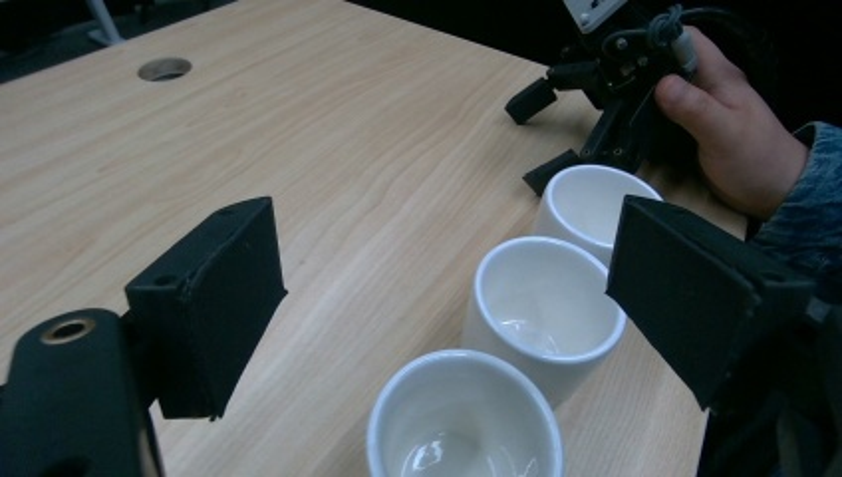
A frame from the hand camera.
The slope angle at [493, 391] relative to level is 80 degrees.
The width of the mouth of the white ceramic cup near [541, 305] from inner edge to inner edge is 57 millimetres.
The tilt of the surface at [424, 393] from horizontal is 81 degrees.
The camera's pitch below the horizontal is 48 degrees.
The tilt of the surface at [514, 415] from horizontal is 82 degrees.
